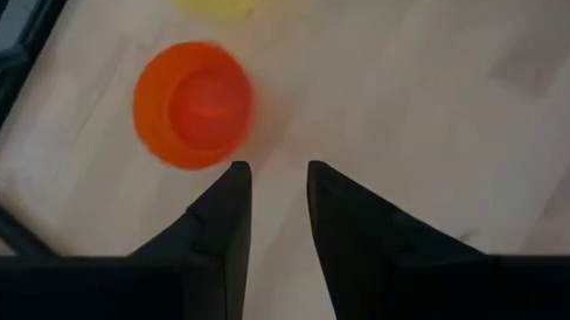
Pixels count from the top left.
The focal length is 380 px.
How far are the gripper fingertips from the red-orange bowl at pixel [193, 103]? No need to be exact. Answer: 29 cm
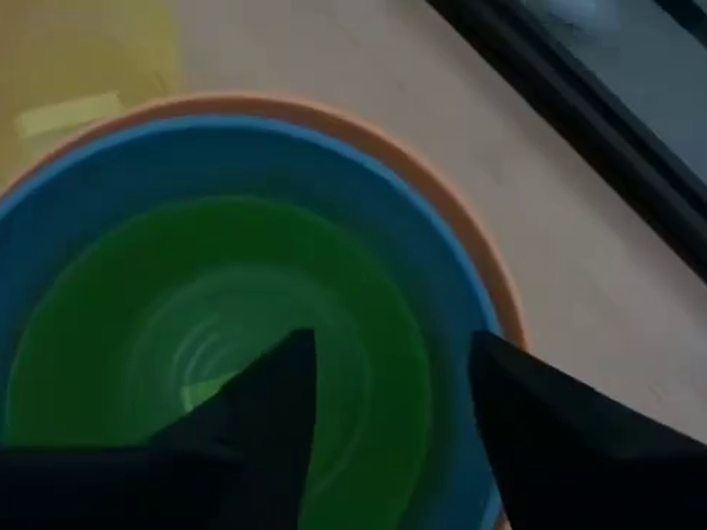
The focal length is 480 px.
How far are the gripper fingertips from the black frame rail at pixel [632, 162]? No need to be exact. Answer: 17 cm
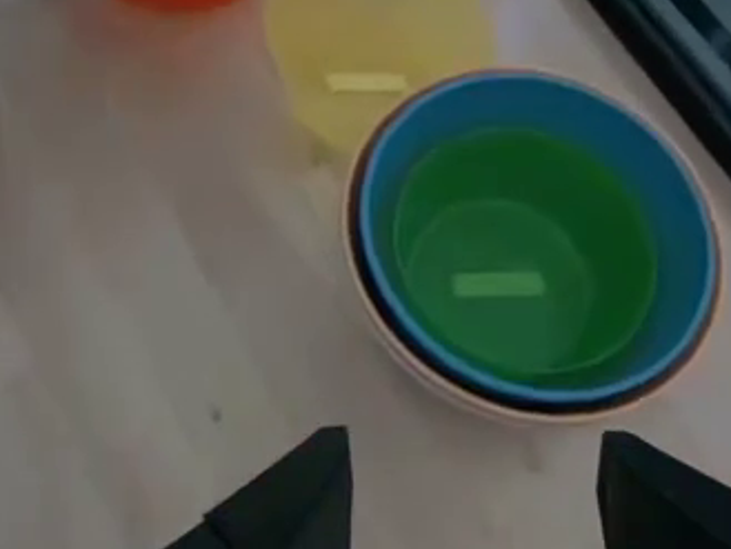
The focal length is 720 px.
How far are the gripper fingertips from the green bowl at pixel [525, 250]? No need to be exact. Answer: 27 cm
